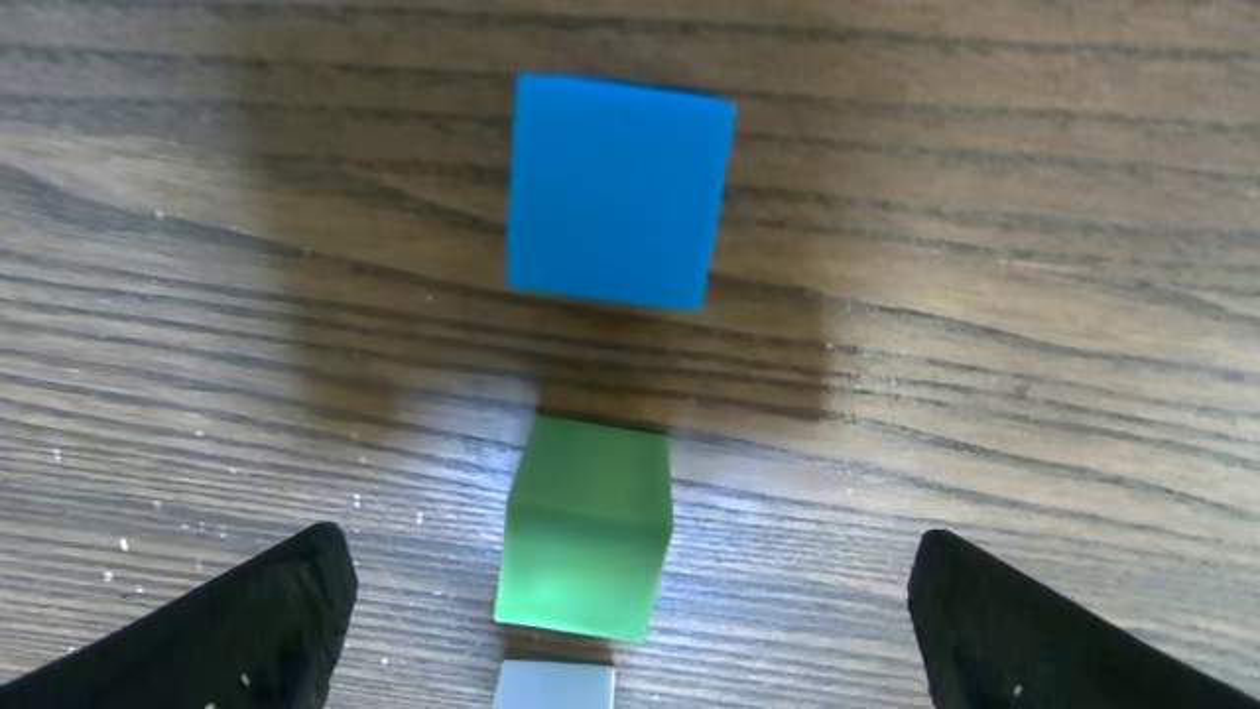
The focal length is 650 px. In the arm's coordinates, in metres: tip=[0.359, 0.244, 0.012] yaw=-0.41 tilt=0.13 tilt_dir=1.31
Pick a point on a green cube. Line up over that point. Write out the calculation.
Green cube: pixel (587, 530)
Going straight down, the gripper lands at: (629, 554)
Error right in the picture: about -0.006 m
Error up in the picture: about 0.005 m
Picture right, in the arm's axes = (cos(yaw), sin(yaw)) = (cos(-0.41), sin(-0.41)) = (0.917, -0.399)
Picture up, in the arm's axes = (-sin(yaw), cos(yaw)) = (0.399, 0.917)
Move = error right * picture right + error up * picture up = -0.006 * (0.917, -0.399) + 0.005 * (0.399, 0.917) = (-0.004, 0.007) m
New position = tip + move = (0.359, 0.244) + (-0.004, 0.007) = (0.355, 0.251) m
Length of the move = sqrt((-0.004)^2 + 0.007^2) = 0.008 m
Lined up already (within 0.02 m)? 0.008 < 0.02, so yes
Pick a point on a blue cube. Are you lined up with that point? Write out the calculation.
Blue cube: pixel (619, 144)
Going straight down, the gripper lands at: (629, 554)
Error right in the picture: about -0.003 m
Error up in the picture: about 0.061 m
Picture right, in the arm's axes = (cos(yaw), sin(yaw)) = (cos(-0.41), sin(-0.41)) = (0.917, -0.399)
Picture up, in the arm's axes = (-sin(yaw), cos(yaw)) = (0.399, 0.917)
Move = error right * picture right + error up * picture up = -0.003 * (0.917, -0.399) + 0.061 * (0.399, 0.917) = (0.022, 0.057) m
New position = tip + move = (0.359, 0.244) + (0.022, 0.057) = (0.381, 0.301) m
Length of the move = sqrt(0.022^2 + 0.057^2) = 0.061 m
Lined up (within 0.02 m)? 0.061 >= 0.02, so no
